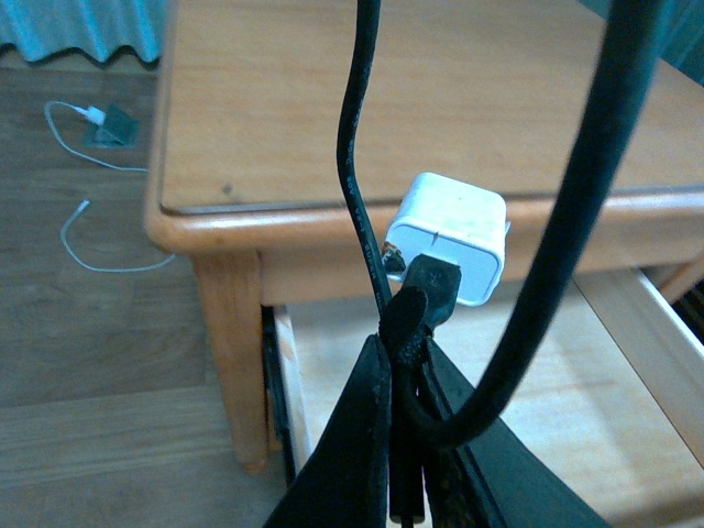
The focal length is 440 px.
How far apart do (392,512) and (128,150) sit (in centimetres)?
114.3

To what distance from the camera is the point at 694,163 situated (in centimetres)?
32.1

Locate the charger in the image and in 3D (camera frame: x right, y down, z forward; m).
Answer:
(449, 233), at (0.027, -0.010, 0.121)

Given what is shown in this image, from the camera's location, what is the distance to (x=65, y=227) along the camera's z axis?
2.813 feet

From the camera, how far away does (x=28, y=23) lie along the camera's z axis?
1.147 metres

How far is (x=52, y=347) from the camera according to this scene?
2.280ft

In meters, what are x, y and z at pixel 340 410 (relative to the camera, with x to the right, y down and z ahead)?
(-0.002, 0.023, 0.070)

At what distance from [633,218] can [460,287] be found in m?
0.229

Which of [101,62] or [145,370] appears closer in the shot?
[145,370]

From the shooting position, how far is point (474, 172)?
10.68 inches

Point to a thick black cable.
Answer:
[591,218]

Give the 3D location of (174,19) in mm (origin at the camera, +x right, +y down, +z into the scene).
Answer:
(-147, -208, 360)

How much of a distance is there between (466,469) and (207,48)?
355 mm

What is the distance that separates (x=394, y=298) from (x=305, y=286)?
0.600 feet

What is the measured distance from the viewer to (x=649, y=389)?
0.425m

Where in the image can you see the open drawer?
(528, 363)

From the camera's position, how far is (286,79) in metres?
0.314

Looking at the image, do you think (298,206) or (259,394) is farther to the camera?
(259,394)

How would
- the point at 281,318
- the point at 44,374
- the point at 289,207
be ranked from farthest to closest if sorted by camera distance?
the point at 44,374
the point at 281,318
the point at 289,207

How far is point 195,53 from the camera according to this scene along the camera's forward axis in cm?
32.3
